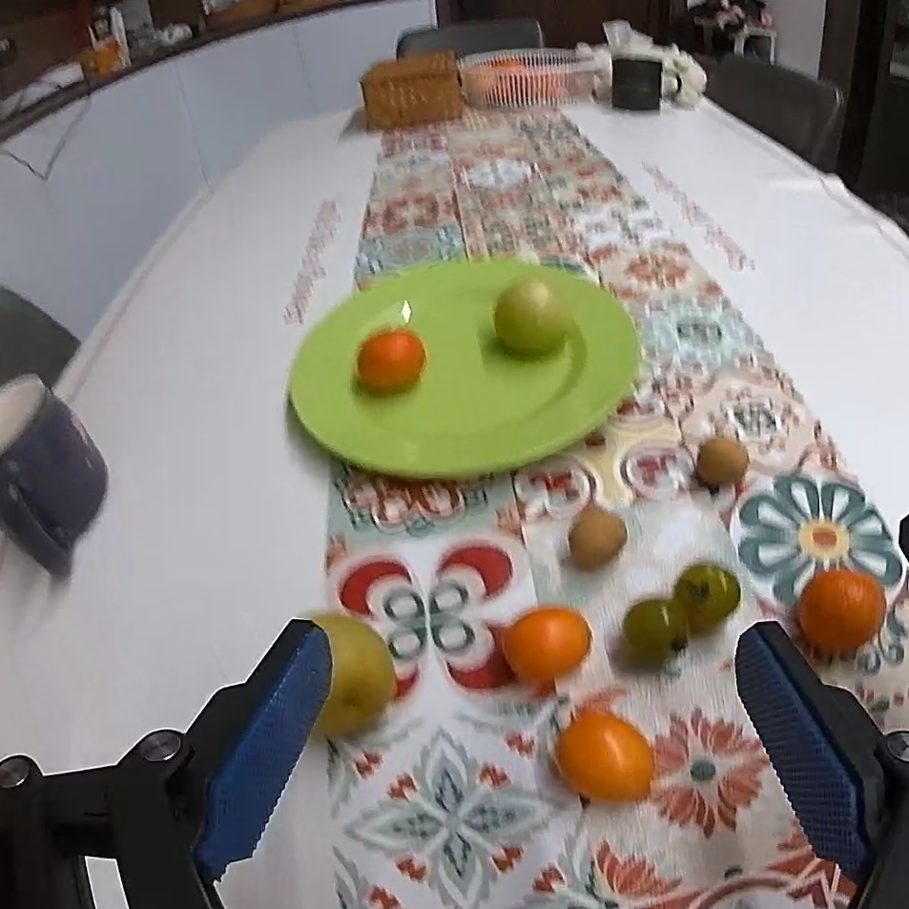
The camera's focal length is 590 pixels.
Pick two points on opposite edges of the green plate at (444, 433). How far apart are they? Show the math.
Actual size ≈ 21.8 cm
Opposite edges: (289, 378), (641, 360)
Apparent size = √((641 − 289)² + (378 − 360)²) = 352 px
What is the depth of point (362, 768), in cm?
21.0
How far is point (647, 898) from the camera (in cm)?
17.1
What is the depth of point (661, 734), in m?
0.22
